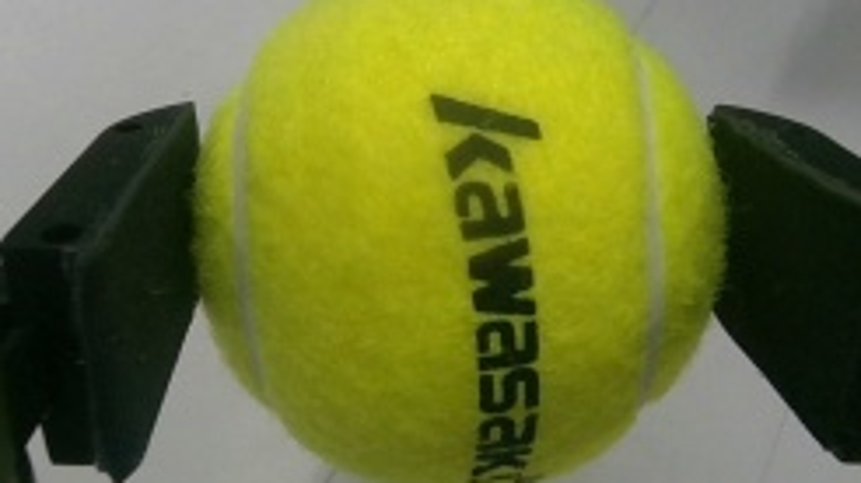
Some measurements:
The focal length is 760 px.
Would a 10 cm slot accommodate the yellow-green tennis ball widthwise? Answer in JSON.
Answer:
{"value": true}
